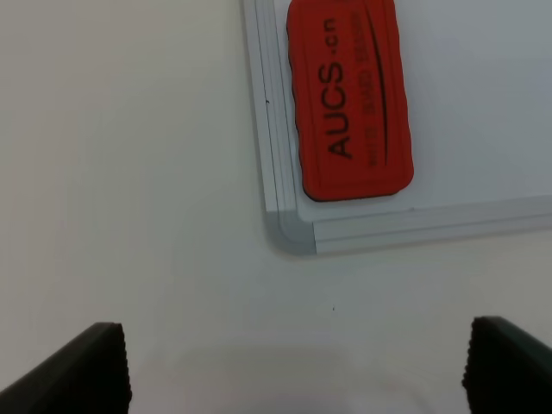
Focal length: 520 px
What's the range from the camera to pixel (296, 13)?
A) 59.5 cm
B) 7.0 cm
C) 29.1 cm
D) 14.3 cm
C

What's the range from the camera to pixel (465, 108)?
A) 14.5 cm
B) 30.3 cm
B

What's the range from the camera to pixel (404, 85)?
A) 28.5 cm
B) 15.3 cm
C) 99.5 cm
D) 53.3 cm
A

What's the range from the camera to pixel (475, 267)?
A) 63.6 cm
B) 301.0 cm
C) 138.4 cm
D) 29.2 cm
D

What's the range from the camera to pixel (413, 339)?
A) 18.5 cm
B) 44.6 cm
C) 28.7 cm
C

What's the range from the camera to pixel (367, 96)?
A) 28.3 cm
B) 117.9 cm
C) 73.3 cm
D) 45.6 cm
A

